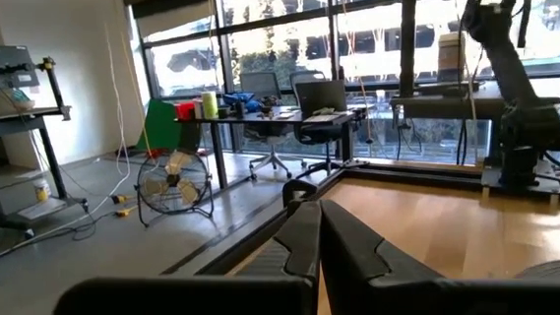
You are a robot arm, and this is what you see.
Operator: How far is the spot at (392, 17) from where the picture was taken?
Robot: 3.2 meters
Operator: Next: the spot at (33, 1) or the spot at (438, 230), which is closer to the camera?
Robot: The spot at (438, 230)
Operator: Who's farther from the camera here, the spot at (412, 43) or the spot at (143, 35)?
Robot: The spot at (143, 35)
Operator: Estimate how far from the lens the spot at (279, 159) is.
Robot: 3.8 meters
Operator: Tell me how far into the scene the spot at (191, 106) sits, measured from the camera.
Robot: 3.5 meters
Operator: In the actual world, the spot at (191, 106) is how far from the spot at (412, 43)?
Robot: 2.8 meters
Operator: Estimate the true distance between the spot at (33, 1) and the spot at (143, 35).
Robot: 1.4 meters
